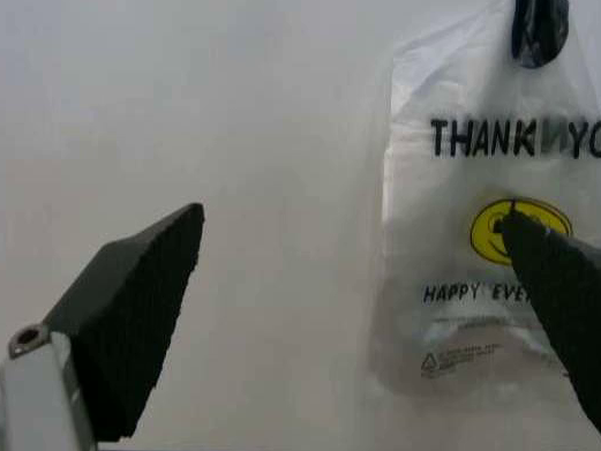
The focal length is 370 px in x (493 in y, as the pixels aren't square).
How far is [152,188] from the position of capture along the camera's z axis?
443 mm

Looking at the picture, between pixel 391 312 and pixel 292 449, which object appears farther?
pixel 292 449

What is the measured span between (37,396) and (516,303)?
0.482 meters

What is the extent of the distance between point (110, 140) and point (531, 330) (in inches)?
20.35

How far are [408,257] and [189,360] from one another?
30.5 centimetres

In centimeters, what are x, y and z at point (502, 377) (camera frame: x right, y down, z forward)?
(25.1, 14.2, 45.4)

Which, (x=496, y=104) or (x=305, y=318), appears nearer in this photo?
(x=496, y=104)

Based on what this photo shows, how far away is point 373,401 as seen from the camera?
52.7 centimetres

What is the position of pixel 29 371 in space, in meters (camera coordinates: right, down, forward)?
(-0.048, 0.019, 0.068)

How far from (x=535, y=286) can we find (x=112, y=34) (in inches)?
16.75

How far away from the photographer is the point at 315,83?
0.413m

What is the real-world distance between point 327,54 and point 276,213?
150mm

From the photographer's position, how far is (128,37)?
15.60 inches

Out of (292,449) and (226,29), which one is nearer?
(226,29)

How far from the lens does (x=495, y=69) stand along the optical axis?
38.7cm

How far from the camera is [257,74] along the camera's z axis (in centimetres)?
40.9

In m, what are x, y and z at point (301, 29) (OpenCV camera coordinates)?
(0.002, -0.157, 0.397)

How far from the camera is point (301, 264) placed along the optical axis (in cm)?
47.3

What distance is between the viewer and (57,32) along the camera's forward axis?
0.394 meters

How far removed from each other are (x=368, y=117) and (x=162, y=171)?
242mm

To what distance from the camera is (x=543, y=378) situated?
1.462ft
